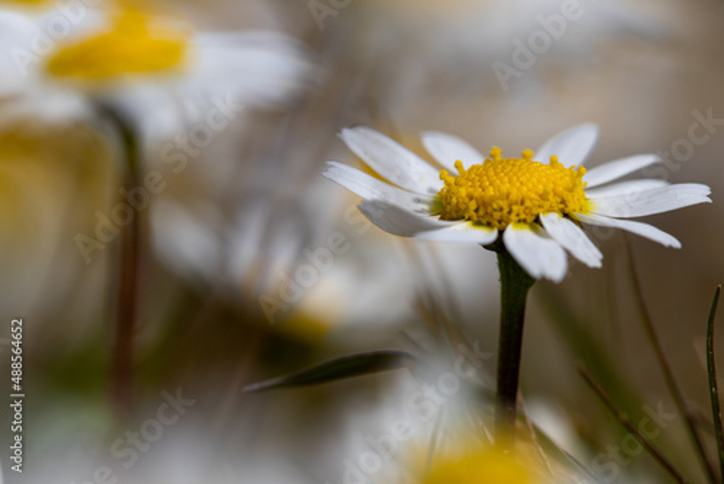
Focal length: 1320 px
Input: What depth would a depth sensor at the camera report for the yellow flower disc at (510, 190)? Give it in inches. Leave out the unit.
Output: 3.1
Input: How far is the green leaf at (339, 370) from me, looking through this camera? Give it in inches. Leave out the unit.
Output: 3.0
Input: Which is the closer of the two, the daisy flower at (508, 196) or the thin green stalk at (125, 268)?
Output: daisy flower
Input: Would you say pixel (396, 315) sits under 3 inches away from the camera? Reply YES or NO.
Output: NO.
